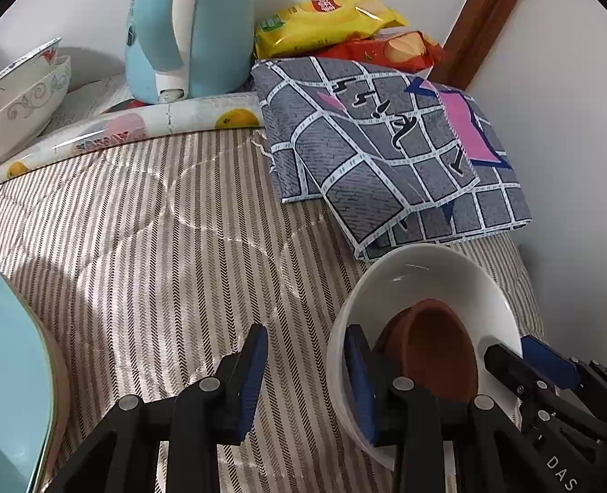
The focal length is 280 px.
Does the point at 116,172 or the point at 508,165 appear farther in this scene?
the point at 508,165

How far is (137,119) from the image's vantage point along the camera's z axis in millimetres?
189

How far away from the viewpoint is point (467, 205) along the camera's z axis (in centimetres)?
23.0

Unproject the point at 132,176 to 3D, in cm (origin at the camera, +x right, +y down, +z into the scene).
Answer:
(-14.1, -6.0, 19.0)

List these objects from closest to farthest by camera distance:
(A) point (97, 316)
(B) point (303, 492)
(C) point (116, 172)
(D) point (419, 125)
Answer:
(B) point (303, 492) < (A) point (97, 316) < (C) point (116, 172) < (D) point (419, 125)

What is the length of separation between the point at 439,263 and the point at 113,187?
9.62 inches

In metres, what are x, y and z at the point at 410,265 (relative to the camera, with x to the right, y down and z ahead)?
(0.059, 0.010, 0.144)

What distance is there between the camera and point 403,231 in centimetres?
20.0

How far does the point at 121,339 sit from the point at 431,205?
0.742 ft

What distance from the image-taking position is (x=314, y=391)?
14.3cm

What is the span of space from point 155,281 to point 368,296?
5.10 inches

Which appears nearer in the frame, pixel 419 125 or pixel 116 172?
pixel 116 172

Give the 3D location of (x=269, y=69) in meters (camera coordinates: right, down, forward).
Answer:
(-0.027, -0.142, 0.185)

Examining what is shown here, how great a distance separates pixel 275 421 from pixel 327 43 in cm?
35.3

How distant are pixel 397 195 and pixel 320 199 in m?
0.08

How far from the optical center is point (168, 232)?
0.17m

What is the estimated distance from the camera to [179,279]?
15.9 centimetres

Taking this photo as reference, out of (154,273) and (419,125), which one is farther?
(419,125)

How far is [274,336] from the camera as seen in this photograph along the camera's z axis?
0.16 meters

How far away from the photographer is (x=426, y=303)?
0.13 metres

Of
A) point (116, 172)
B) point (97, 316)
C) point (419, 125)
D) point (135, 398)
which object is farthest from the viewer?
point (419, 125)

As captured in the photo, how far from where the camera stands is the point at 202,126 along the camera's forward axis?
0.21 metres

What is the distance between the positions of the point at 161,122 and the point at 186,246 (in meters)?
0.12
